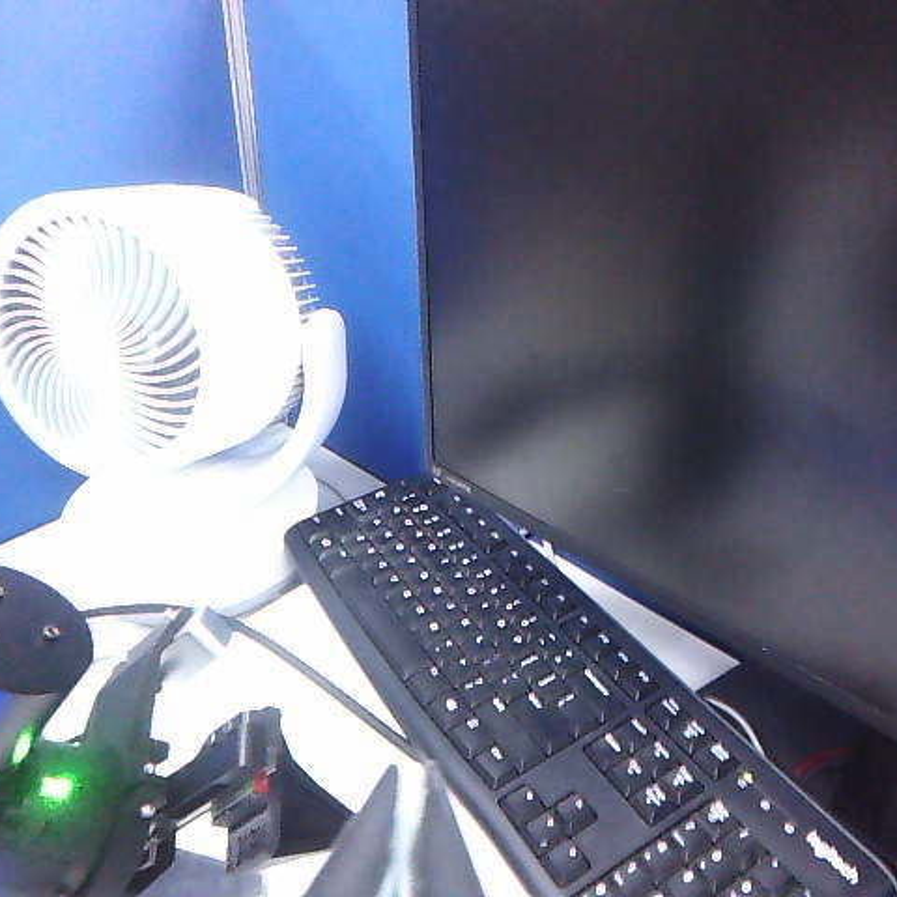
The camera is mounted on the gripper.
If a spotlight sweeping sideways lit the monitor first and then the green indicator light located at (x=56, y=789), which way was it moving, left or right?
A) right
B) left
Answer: B)
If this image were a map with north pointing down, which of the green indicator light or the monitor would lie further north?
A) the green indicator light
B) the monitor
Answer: A)
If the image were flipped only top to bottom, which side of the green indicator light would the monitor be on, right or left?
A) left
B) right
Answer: B)
